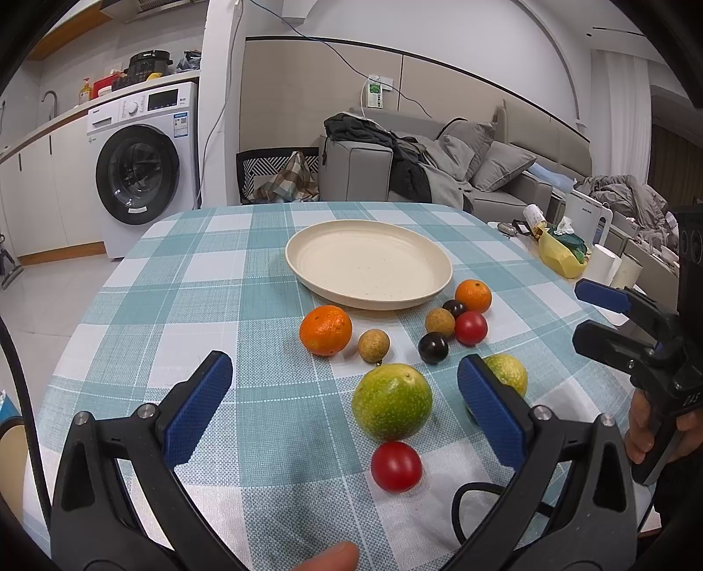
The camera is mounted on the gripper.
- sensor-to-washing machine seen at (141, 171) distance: 105.7 cm
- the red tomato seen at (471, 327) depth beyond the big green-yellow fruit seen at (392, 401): 10.1 cm
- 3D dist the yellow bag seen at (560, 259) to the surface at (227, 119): 164.7 cm
